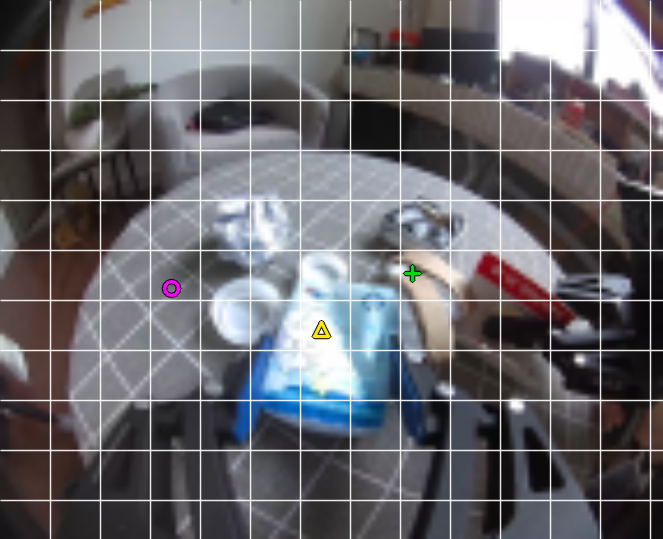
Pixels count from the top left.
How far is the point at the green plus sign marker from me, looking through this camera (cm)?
15.3 centimetres

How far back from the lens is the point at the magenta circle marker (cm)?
14.4 centimetres

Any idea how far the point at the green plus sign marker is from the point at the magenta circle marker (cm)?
15.5 centimetres

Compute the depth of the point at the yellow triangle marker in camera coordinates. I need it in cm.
11.8 centimetres

